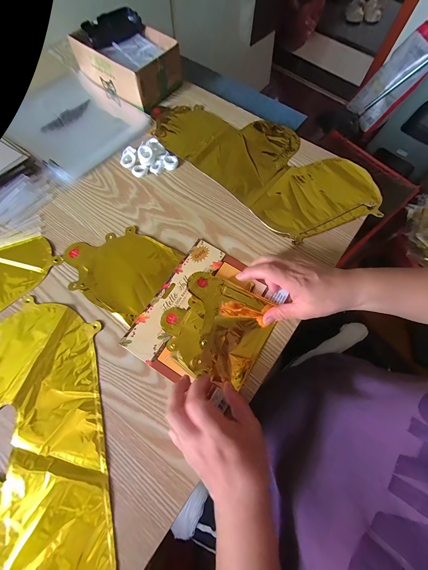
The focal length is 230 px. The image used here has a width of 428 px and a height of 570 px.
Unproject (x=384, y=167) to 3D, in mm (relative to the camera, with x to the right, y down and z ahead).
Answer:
(585, -402, 797)

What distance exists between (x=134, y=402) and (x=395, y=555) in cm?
25.5

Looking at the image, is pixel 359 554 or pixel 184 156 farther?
pixel 184 156

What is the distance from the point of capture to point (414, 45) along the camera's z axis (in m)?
1.344

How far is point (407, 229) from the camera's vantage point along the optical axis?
2.220 ft

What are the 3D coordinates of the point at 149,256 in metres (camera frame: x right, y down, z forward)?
(-0.099, -0.043, 0.356)

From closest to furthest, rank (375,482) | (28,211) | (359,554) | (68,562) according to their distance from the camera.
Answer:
1. (359,554)
2. (375,482)
3. (68,562)
4. (28,211)

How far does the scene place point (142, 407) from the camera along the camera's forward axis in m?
0.283

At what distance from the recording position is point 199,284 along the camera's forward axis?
32.4 centimetres

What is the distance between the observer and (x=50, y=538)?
241 millimetres

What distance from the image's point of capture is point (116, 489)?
0.836 feet

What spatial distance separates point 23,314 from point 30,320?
1.6 cm

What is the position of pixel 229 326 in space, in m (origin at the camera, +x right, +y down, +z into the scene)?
(0.021, 0.057, 0.316)

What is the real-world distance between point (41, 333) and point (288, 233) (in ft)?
1.274

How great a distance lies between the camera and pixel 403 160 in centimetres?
151.8

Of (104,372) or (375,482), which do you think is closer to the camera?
(375,482)

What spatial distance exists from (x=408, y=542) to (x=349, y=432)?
0.097m

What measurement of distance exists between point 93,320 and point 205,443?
215mm

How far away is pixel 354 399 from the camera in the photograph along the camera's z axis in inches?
10.68

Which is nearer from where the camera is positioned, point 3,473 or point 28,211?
point 3,473

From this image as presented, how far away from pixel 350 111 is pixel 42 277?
83.87 inches

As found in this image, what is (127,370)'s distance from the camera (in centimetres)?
30.0

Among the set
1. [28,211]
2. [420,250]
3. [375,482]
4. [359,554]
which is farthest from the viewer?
[420,250]
